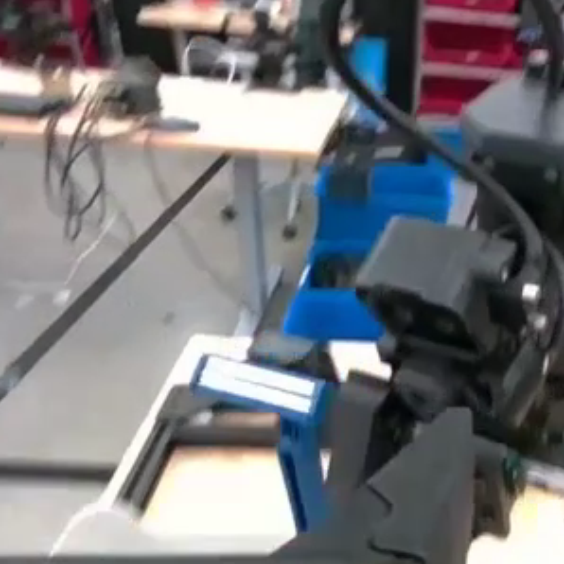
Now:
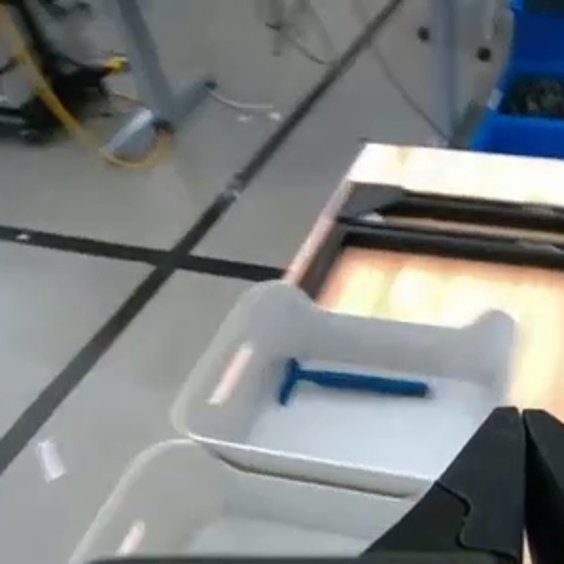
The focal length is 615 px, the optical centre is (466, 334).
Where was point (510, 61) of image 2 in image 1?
[316, 242]
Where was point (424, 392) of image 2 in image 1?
out of view
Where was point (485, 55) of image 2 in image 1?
[290, 235]
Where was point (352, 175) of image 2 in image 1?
[174, 376]
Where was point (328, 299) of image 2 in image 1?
[155, 510]
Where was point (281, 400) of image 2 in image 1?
out of view
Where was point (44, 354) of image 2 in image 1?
out of view
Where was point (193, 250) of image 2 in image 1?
out of view
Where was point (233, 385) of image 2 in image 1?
out of view
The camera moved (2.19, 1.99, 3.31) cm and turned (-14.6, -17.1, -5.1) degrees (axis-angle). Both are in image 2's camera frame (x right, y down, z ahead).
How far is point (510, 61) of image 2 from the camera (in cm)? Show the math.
In image 1: (316, 242)
Lens distortion: small
Without the rotation = (316, 242) rotated by (14.6, 17.1, 5.1) degrees = (516, 70)
Parallax in y = 70 − 61 = 9 px, too small to triangulate
Depth by eye ≈ 217.9 cm
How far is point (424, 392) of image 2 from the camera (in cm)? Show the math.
In image 1: out of view, so can't triangulate
Depth by eye ≈ 45.9 cm
